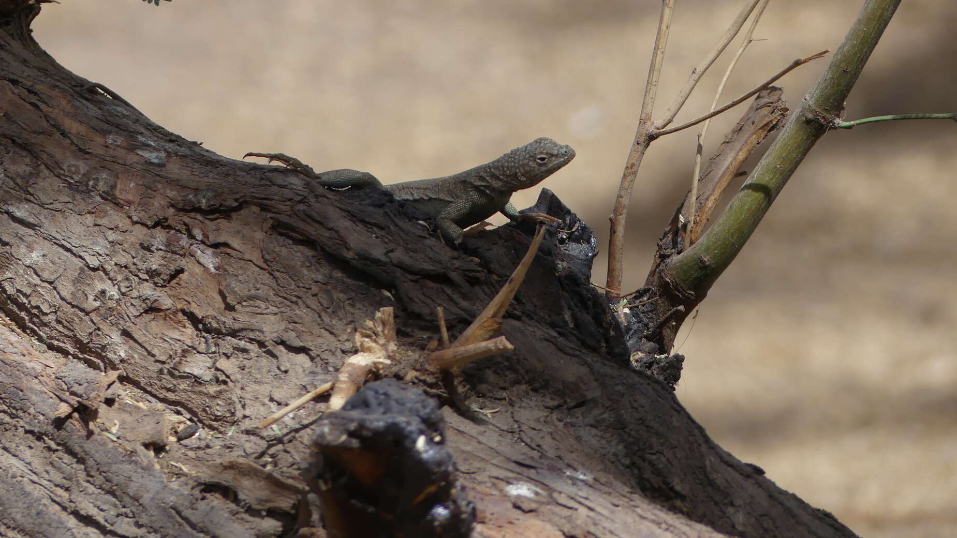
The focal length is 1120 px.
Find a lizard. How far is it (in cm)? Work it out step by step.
Position in the image: (460, 189)
Edges: (247, 153), (571, 157)
Span in pixels = sqrt((571 - 247)^2 + (157 - 153)^2) = 324 px
Actual span ≈ 12.0 cm
Distance = focal length * actual span / span in pixels = 1120 * 12.0 / 324 = 41.5 cm
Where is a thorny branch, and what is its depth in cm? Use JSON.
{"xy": [656, 74], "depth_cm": 40.7}
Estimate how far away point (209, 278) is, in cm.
29.6
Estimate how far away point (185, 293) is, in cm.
29.4
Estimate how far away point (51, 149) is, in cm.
31.5
